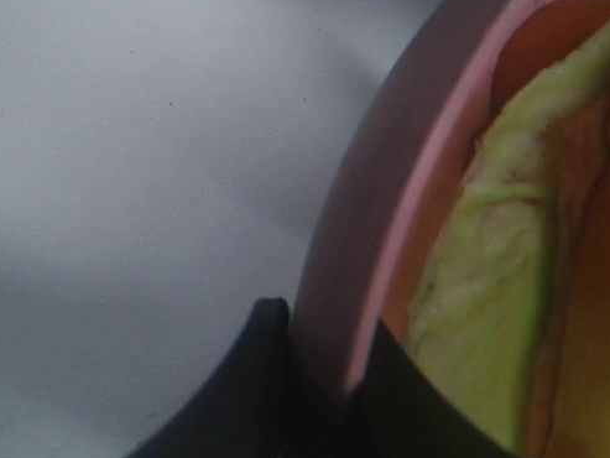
Measured in 3D, the distance from pixel (345, 422) to pixel (536, 376) is 5.3 cm.
From the viewpoint of this photo, pixel (536, 376) is 12.2 cm away.
Along the camera's viewing axis, pixel (345, 422) is 8.7 cm out.
Relative to the camera, pixel (187, 327) sits at a depth of 30.2 cm.
